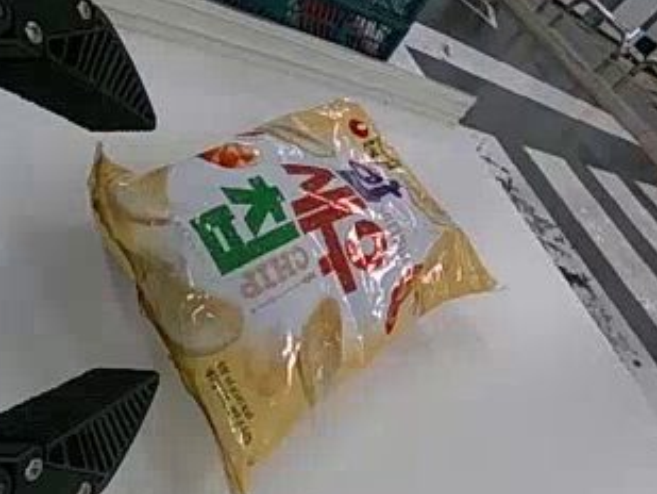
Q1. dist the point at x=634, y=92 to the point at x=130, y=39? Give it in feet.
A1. 27.5 ft.

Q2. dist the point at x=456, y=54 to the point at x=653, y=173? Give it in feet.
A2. 9.4 ft.

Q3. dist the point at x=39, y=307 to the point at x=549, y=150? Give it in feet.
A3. 12.6 ft.

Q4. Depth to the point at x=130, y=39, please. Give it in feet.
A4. 1.3 ft.

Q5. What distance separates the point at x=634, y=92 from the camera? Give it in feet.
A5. 22.8 ft.

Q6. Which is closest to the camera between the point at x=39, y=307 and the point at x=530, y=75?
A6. The point at x=39, y=307.

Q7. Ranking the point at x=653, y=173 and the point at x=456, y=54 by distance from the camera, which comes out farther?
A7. The point at x=653, y=173.

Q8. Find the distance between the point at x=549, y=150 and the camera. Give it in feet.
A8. 11.6 ft.

